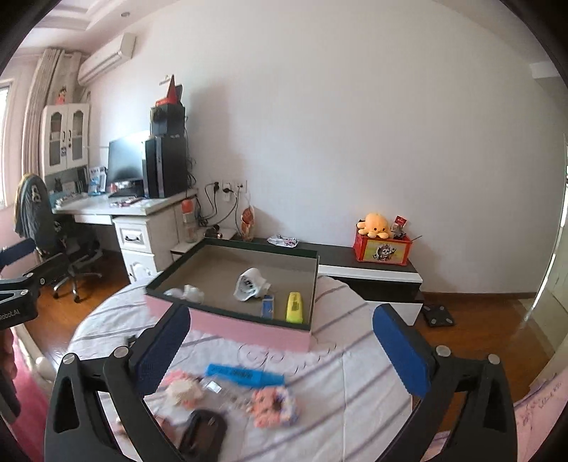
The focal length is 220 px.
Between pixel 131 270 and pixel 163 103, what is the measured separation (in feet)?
3.429

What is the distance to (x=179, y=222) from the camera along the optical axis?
1.248 meters

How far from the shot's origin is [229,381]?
22.5cm

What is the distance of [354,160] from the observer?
1.209 m

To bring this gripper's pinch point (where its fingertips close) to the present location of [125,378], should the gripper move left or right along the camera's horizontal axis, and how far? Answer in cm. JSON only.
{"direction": "left", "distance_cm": 5.1}

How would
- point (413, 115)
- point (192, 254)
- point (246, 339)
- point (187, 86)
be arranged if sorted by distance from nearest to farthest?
point (246, 339) < point (192, 254) < point (413, 115) < point (187, 86)

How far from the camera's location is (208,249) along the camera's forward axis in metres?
0.522

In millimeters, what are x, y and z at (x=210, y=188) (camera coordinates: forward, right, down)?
(1410, -471, -372)

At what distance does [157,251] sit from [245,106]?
102.9cm

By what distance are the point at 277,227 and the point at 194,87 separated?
3.856 ft

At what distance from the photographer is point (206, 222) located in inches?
58.73

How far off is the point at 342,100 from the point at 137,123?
5.115ft

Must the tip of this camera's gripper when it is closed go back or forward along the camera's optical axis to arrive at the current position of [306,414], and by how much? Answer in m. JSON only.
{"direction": "forward", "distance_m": 0.065}

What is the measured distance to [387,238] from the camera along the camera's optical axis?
1.137 meters

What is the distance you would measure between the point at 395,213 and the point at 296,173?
0.686m

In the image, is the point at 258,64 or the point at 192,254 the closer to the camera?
the point at 192,254

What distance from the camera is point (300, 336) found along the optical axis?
0.903 ft

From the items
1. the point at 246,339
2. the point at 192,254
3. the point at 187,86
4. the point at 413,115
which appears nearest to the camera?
the point at 246,339

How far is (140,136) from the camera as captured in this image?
1.193 meters

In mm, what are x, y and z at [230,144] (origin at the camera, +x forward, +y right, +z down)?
(1287, -316, -638)

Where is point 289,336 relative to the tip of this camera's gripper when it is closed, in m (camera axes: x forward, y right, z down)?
(0.150, 0.011, 0.089)

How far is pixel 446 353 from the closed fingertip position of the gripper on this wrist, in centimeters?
9.5

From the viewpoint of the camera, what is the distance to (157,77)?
1.146m

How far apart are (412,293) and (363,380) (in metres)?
1.058

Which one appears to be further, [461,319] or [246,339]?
[461,319]

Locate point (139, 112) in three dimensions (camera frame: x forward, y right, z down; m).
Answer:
(1.274, -1.142, -1.064)

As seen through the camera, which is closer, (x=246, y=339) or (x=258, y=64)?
(x=246, y=339)
